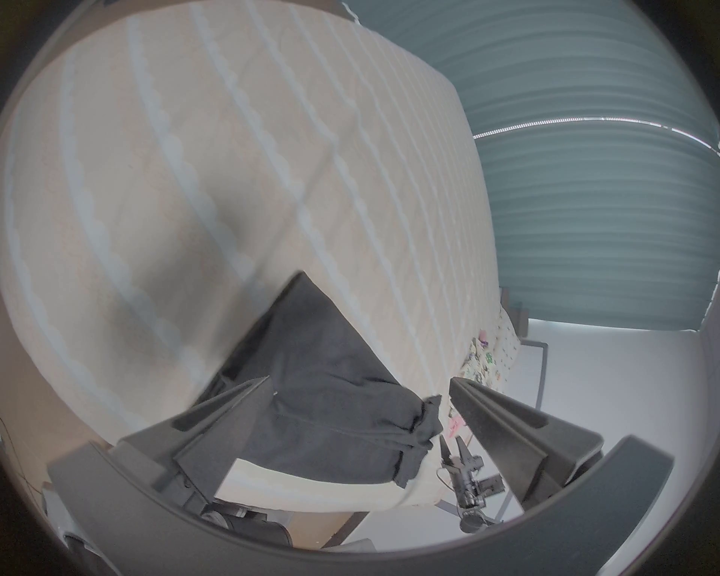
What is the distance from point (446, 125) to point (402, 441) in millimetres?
870

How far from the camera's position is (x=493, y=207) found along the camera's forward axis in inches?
48.51

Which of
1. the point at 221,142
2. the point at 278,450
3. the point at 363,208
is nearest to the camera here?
the point at 221,142

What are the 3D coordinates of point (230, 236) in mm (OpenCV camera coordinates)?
(-101, -41, 132)

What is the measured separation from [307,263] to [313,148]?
0.124m

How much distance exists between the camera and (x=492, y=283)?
3.293 feet

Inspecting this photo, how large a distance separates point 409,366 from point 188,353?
33.3cm

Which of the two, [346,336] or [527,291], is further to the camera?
[527,291]

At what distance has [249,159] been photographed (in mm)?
134

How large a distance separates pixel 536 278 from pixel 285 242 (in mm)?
1981

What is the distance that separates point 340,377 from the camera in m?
0.211

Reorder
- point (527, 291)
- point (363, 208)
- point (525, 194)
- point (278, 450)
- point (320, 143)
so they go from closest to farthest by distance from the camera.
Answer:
point (278, 450), point (320, 143), point (363, 208), point (525, 194), point (527, 291)

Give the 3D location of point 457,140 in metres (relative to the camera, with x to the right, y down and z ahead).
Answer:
(0.356, -0.536, 0.554)

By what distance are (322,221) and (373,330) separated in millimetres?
155

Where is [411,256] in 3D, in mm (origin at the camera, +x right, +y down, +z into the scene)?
(88, -54, 320)

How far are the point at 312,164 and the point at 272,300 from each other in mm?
142

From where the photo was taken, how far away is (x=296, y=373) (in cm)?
17.0

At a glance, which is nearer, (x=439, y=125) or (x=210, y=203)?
(x=210, y=203)

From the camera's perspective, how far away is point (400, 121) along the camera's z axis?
0.292 m

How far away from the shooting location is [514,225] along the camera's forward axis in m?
1.210

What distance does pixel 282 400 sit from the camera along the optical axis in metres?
0.162

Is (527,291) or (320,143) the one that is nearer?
(320,143)

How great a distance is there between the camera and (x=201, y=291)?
0.120 metres
